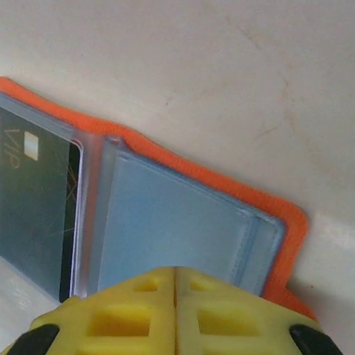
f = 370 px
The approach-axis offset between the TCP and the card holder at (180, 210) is 4cm.
